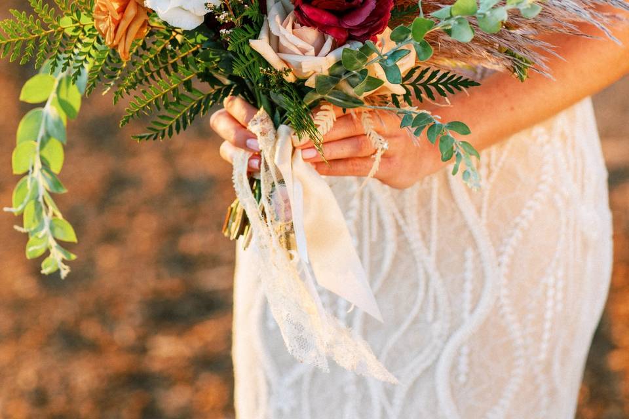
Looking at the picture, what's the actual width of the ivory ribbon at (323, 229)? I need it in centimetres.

4.5 cm

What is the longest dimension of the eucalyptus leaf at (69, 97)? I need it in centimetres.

4.3 cm

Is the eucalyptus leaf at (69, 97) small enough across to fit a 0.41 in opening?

no

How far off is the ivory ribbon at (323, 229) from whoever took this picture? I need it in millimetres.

1000 mm

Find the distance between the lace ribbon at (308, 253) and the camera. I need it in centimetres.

101.8 cm

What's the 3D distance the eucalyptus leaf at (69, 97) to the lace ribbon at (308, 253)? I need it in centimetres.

30.9 cm

